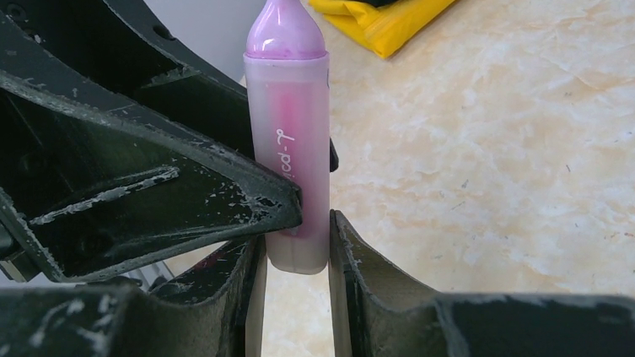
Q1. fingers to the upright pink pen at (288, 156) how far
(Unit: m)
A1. 0.038 m, roughly.

